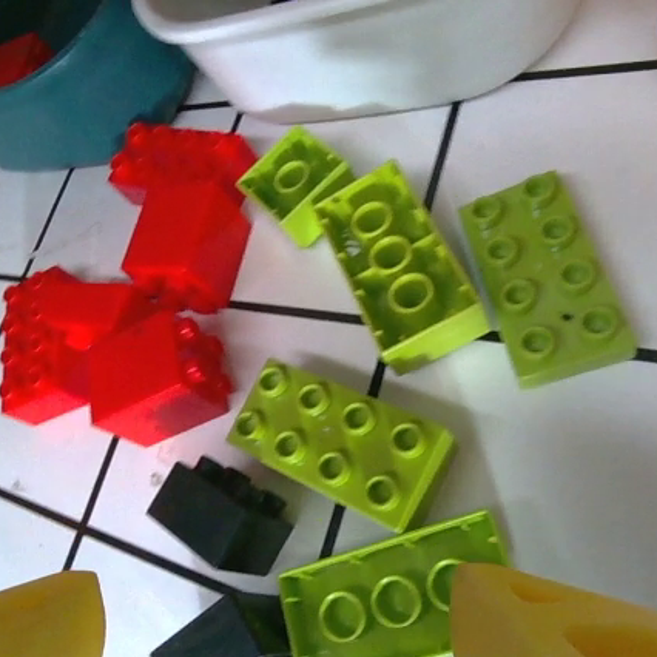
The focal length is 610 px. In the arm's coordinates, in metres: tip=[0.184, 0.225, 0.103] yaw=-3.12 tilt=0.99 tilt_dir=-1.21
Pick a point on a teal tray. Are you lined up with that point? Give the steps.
Teal tray: pixel (76, 93)
Where the gripper would land if lowered straight down: (418, 626)
Gap right in the picture ~ -0.105 m
Gap up in the picture ~ 0.209 m
Picture right, in the arm's axes = (cos(yaw), sin(yaw)) = (cos(-3.12), sin(-3.12)) = (-1.000, -0.022)
Picture up, in the arm's axes = (-sin(yaw), cos(yaw)) = (0.022, -1.000)
Move = gap right * picture right + gap up * picture up = -0.105 * (-1.000, -0.022) + 0.209 * (0.022, -1.000) = (0.110, -0.207) m
Target = tip + move = (0.184, 0.225) + (0.110, -0.207) = (0.294, 0.018) m
Distance to move = sqrt(0.110**2 + (-0.207)**2) = 0.234 m
Lined up (within 0.02 m)? 0.234 >= 0.02, so no
